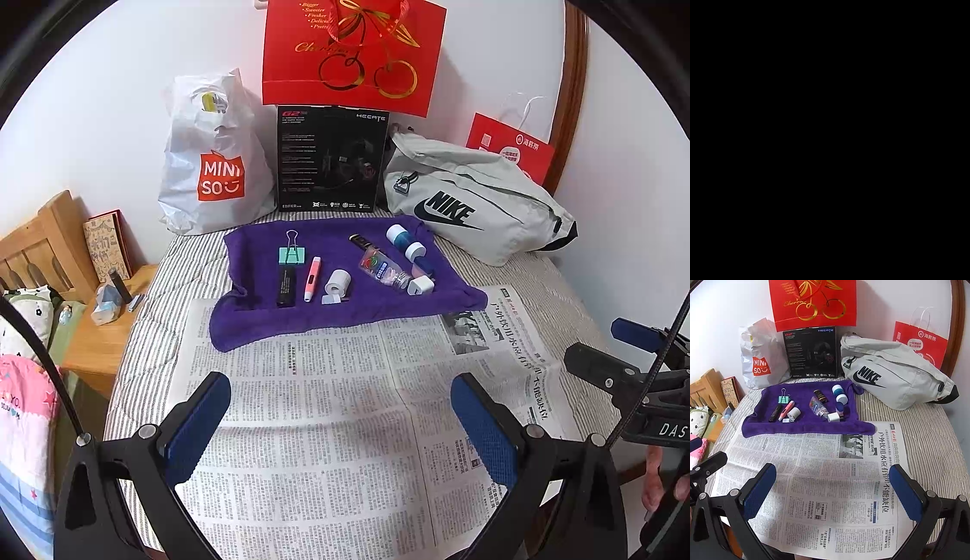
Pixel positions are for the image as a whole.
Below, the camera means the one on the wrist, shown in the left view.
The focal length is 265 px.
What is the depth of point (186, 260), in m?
0.42
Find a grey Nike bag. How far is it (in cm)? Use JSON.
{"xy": [470, 211], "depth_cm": 43.9}
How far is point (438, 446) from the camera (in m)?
0.23
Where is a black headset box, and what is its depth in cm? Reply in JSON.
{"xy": [329, 160], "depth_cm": 46.7}
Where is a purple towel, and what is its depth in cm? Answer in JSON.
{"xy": [266, 320], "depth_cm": 31.1}
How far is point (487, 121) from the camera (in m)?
0.44
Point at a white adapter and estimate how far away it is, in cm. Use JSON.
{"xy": [419, 287], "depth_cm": 37.1}
